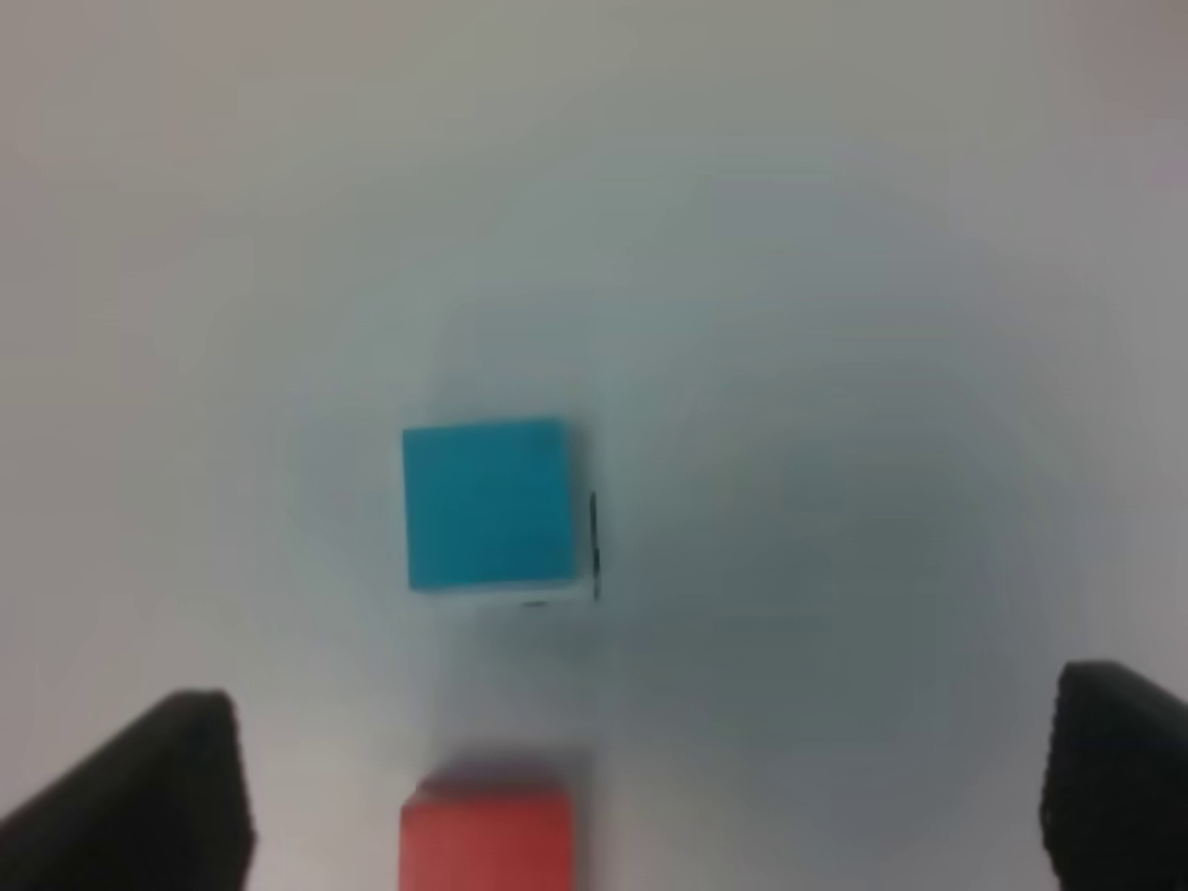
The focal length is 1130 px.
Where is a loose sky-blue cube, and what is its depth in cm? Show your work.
Position in the image: (487, 503)
Edge pixels: (404, 510), (577, 500)
Apparent size = sqrt((577 - 404)^2 + (510 - 500)^2) = 173 px
Real size: about 4.1 cm
Depth = focal length * real size / apparent size = 1130 * 4.1 / 173 = 26.8 cm
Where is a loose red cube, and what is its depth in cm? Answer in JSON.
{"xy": [487, 838], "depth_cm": 25.7}
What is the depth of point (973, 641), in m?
0.310
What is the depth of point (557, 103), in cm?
33.5
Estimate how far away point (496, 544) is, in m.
0.269
